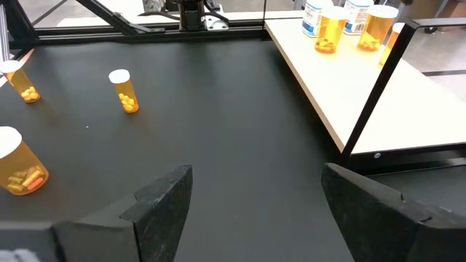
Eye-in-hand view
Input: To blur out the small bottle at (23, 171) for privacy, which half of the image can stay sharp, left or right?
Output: Right.
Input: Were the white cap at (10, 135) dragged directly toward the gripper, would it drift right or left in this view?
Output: Right.
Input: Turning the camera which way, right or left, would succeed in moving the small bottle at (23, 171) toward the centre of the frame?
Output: Left.
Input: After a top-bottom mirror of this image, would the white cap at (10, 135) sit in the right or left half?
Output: Left.
